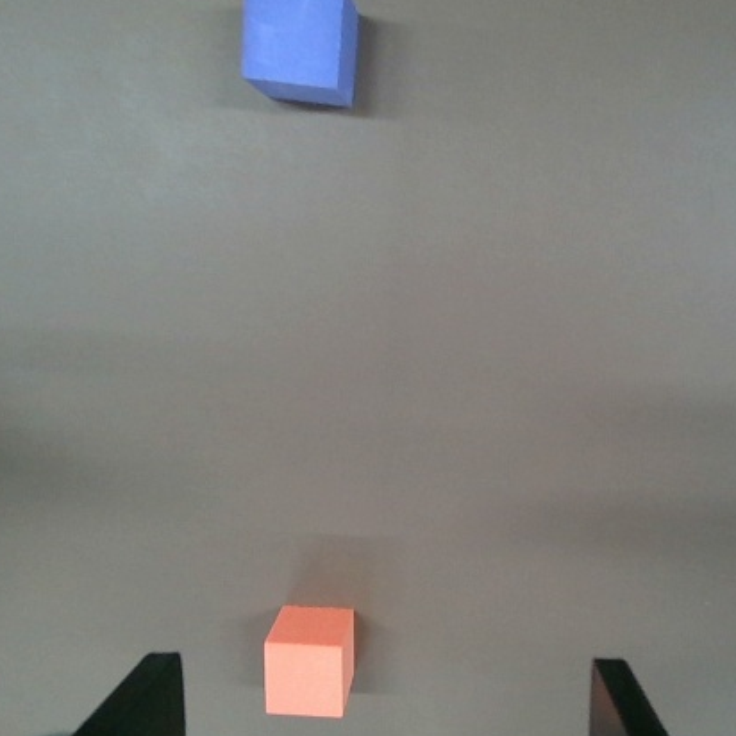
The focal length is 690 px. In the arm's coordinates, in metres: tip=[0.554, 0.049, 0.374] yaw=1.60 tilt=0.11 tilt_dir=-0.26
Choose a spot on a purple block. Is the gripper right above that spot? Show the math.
Purple block: at (295, 43)
Going straight down, the gripper lands at: (435, 386)
Error right in the image ≈ -0.078 m
Error up in the image ≈ 0.223 m
Image right, in the arm's axes = (cos(yaw), sin(yaw)) = (cos(1.60), sin(1.60)) = (-0.029, 1.000)
Image up, in the arm's axes = (-sin(yaw), cos(yaw)) = (-1.000, -0.029)
Move = error right × image right + error up × image up = -0.078 × (-0.029, 1.000) + 0.223 × (-1.000, -0.029) = (-0.221, -0.084) m
Goal = tip + move = (0.554, 0.049) + (-0.221, -0.084) = (0.333, -0.035) m
Length of the move = √((-0.221)² + (-0.084)²) = 0.236 m
Lined up (within 0.02 m)? 0.236 ≥ 0.02, so no
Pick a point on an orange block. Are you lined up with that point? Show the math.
Orange block: at (308, 660)
Going straight down, the gripper lands at: (435, 386)
Error right in the image ≈ -0.100 m
Error up in the image ≈ -0.204 m
Image right, in the arm's axes = (cos(yaw), sin(yaw)) = (cos(1.60), sin(1.60)) = (-0.029, 1.000)
Image up, in the arm's axes = (-sin(yaw), cos(yaw)) = (-1.000, -0.029)
Move = error right × image right + error up × image up = -0.100 × (-0.029, 1.000) + (-0.204) × (-1.000, -0.029) = (0.207, -0.094) m
Goal = tip + move = (0.554, 0.049) + (0.207, -0.094) = (0.761, -0.045) m
Length of the move = √(0.207² + (-0.094)²) = 0.227 m
Lined up (within 0.02 m)? 0.227 ≥ 0.02, so no
